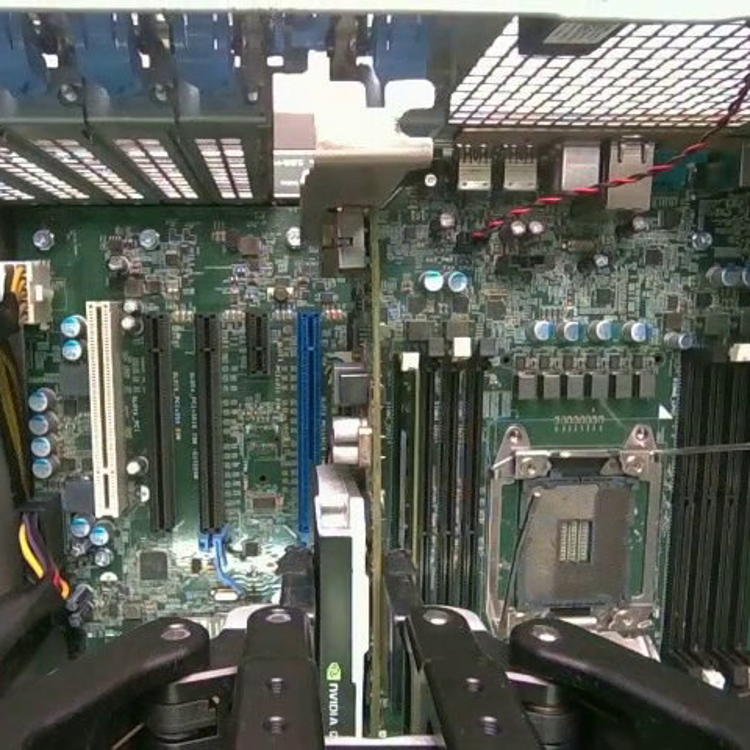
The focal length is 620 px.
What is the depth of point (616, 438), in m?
0.27
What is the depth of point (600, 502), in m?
0.27
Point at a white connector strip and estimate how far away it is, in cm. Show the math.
Location: (102, 313)
Opposite edges: (102, 301), (111, 515)
Span in the image = √((111 − 102)² + (515 − 301)²) = 214 px
True span ≈ 8.4 cm
Distance = focal length × true span ÷ span in the image = 620 × 8.4 ÷ 214 = 24.3 cm
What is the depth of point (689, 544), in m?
0.27
